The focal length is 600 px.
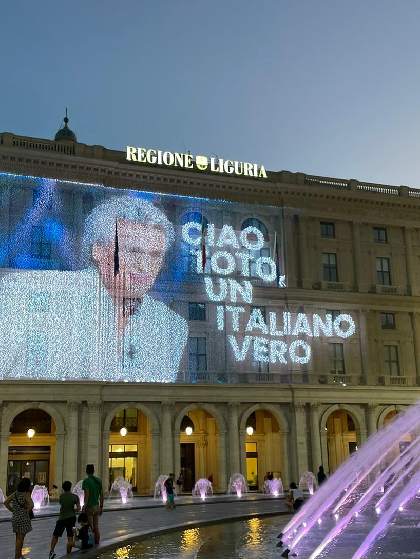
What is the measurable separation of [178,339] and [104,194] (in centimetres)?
1045

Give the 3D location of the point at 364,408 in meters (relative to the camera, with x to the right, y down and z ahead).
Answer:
(10.83, 9.06, 41.62)

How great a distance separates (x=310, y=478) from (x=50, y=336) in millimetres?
18346

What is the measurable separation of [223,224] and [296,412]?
13.6 meters

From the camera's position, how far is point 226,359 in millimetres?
39230

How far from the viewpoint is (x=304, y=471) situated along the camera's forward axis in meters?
38.6

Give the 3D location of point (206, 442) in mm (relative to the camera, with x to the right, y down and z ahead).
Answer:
(-239, 12017, 43468)

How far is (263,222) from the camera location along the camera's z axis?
43.1 m

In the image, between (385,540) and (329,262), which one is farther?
(329,262)

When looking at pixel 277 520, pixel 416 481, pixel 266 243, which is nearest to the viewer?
pixel 416 481

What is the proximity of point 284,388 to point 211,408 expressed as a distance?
518 centimetres

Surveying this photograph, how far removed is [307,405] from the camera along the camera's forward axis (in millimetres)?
40139

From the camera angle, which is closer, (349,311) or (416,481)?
(416,481)

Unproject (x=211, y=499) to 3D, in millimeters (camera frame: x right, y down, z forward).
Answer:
(102, 11758, 31331)

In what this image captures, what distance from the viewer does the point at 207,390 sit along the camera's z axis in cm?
3798

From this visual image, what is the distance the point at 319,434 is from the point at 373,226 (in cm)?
1644

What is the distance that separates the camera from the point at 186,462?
44.0 metres

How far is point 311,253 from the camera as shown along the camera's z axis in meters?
43.6

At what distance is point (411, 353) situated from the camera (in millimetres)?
44194

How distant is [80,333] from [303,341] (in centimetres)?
1521

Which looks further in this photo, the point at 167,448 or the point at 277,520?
the point at 167,448

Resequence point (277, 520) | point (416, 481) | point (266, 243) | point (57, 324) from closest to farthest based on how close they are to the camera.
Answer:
point (416, 481), point (277, 520), point (57, 324), point (266, 243)

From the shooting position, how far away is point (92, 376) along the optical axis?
3556 centimetres
